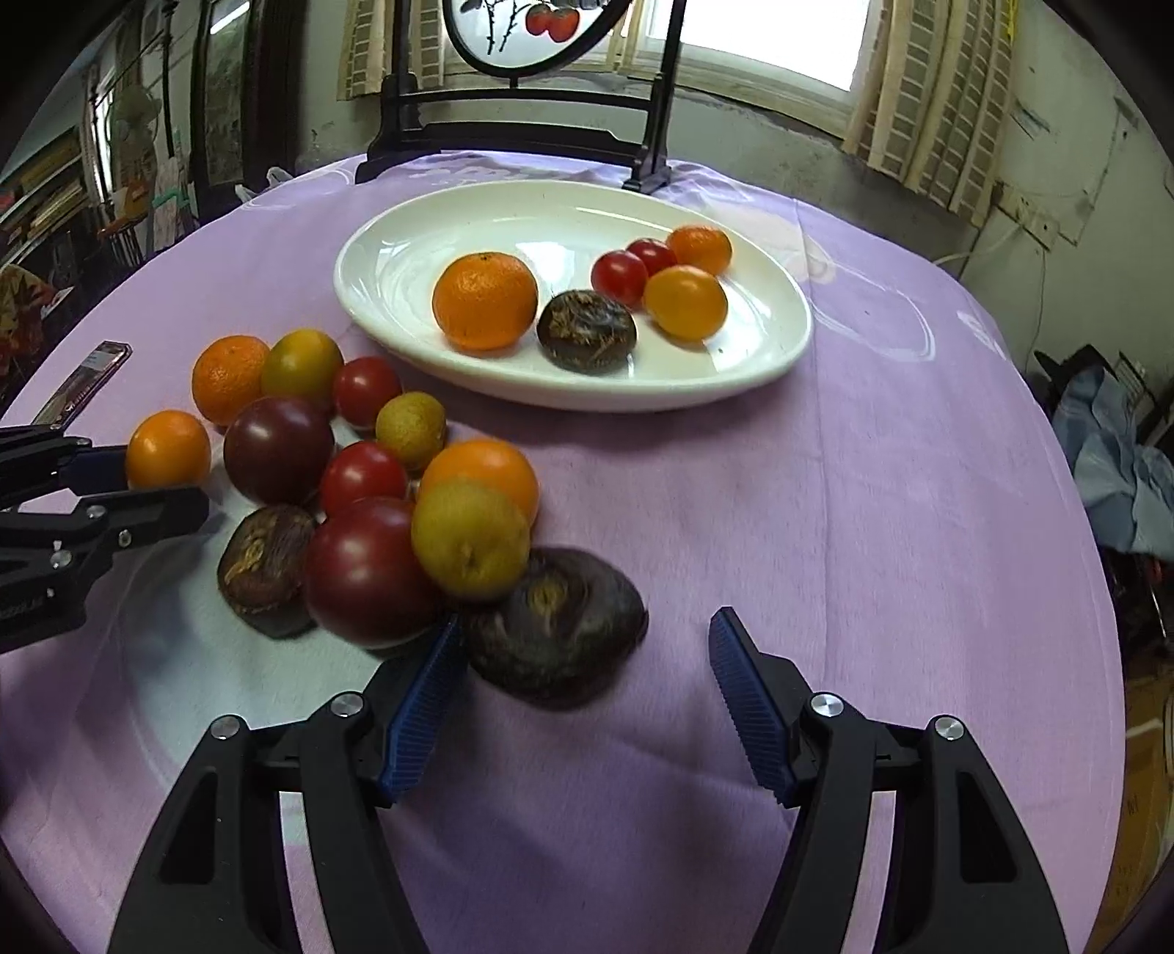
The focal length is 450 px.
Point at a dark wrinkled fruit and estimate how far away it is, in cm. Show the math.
Pixel: (558, 624)
Opposite edges: (494, 684), (621, 572)
Span in the image = sqrt((621 - 494)**2 + (684 - 572)**2) = 169 px
Real span ~ 4.1 cm
Depth = focal length * real span / span in the image = 450 * 4.1 / 169 = 10.9 cm
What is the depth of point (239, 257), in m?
0.255
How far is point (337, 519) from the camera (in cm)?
10.1
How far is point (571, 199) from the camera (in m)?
0.281
